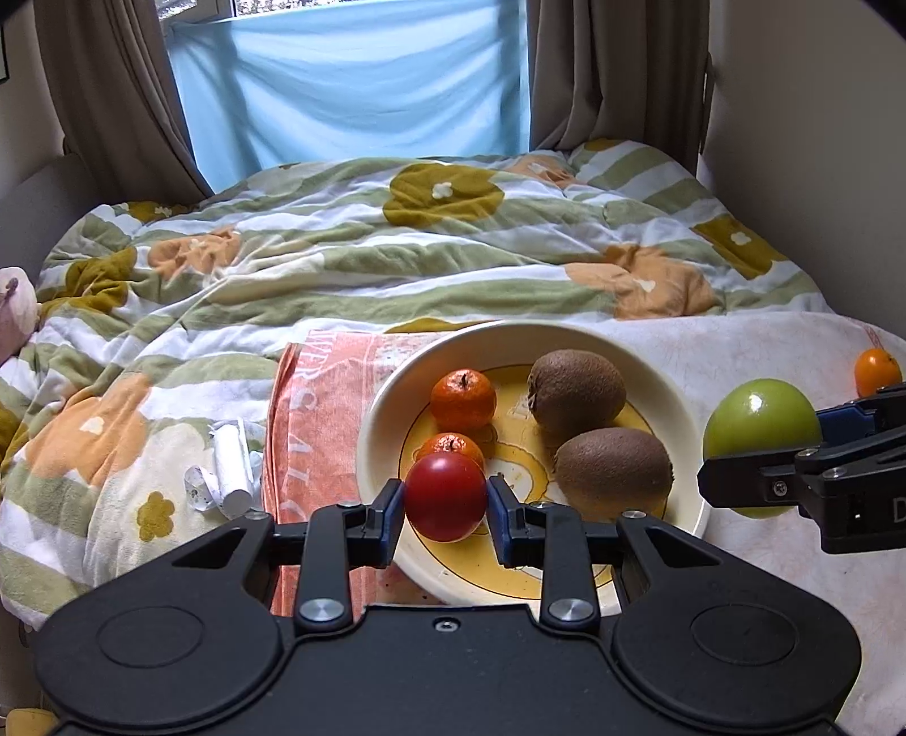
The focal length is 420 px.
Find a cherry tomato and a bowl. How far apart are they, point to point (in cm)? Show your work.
Cherry tomato: at (446, 496), depth: about 13.4 cm
Bowl: at (391, 391), depth: about 25.1 cm
Offset in the image plane: about 4.8 cm
Depth offset = 25.1 - 13.4 = 11.7 cm
Total distance = sqrt(offset in the image plane^2 + depth offset^2) = sqrt(4.8^2 + 11.7^2) = 12.6 cm
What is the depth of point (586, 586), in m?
0.068
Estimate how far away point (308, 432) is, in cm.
27.0
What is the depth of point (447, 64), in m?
1.064
